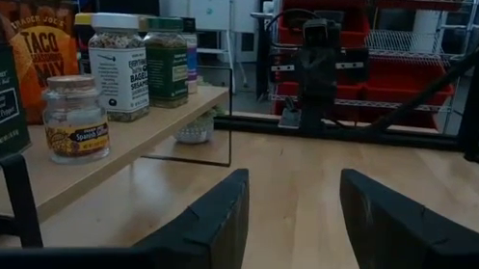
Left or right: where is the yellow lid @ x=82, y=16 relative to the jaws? left
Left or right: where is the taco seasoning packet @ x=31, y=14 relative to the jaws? left
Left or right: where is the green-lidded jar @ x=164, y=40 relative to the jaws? left
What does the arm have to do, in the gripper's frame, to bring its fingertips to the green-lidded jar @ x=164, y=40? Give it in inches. left 5.1, up 1.2 and forward 10.5
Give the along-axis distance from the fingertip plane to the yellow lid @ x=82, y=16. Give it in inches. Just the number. 10.8
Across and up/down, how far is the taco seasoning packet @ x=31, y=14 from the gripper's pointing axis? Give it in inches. left 8.9 and up 2.3
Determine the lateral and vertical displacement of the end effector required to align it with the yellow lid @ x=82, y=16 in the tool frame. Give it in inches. left 8.8 and up 2.2
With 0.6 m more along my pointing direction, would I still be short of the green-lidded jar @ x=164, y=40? nope
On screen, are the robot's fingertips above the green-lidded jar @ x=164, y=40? nope
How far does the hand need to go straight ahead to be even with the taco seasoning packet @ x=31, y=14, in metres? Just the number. 0.201
